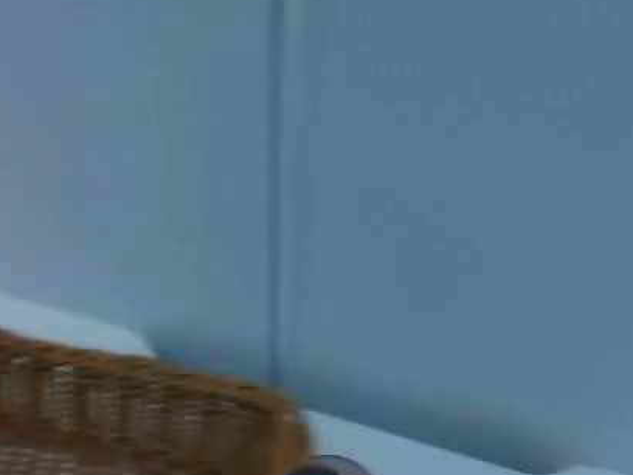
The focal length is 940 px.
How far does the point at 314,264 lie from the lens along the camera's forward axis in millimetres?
760

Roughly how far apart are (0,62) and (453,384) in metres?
0.438

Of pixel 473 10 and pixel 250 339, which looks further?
pixel 250 339

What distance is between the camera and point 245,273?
0.797 m

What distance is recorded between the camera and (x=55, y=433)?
70.6 cm

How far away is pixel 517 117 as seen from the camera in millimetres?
609

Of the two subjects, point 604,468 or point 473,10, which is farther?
point 604,468

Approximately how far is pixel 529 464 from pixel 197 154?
39.2 centimetres

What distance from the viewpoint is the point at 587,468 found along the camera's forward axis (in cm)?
78.3

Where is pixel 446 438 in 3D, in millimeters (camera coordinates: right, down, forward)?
(116, 180, 834)

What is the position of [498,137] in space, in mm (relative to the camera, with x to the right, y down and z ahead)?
(121, -67, 625)

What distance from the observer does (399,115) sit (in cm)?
64.3

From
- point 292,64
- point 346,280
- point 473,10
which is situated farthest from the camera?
point 346,280

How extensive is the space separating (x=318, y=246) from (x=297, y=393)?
0.606 ft

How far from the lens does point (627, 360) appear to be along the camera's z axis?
70.3 cm

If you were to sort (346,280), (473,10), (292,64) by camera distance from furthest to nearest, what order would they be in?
(346,280) → (292,64) → (473,10)

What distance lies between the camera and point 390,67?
62.3cm

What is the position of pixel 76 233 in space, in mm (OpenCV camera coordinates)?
(-206, -3, 839)

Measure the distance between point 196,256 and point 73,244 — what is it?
12.0 centimetres

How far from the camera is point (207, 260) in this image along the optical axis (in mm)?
803

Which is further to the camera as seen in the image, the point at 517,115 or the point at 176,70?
the point at 176,70

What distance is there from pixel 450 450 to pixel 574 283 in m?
0.238

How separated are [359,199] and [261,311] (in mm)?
168
